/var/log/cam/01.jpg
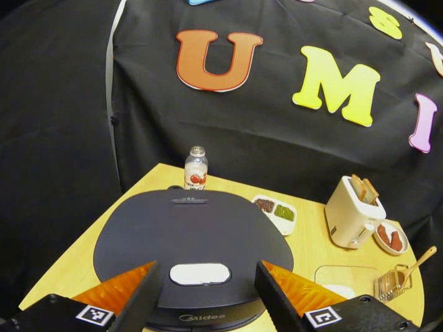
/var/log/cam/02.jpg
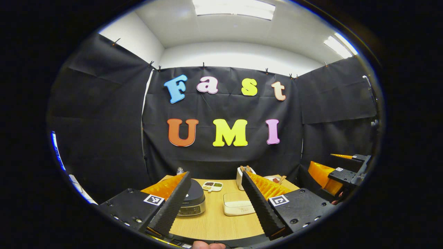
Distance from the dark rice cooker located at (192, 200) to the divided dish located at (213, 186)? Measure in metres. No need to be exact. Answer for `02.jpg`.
0.44 metres.
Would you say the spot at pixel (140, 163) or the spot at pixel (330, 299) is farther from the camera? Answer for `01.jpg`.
The spot at pixel (140, 163).
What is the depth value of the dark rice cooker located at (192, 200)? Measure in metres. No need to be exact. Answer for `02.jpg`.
0.32 metres.
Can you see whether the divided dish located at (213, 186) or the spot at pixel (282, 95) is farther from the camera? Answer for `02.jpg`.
The spot at pixel (282, 95).
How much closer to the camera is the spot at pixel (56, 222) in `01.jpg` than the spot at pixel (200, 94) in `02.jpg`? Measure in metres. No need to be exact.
0.51 metres.
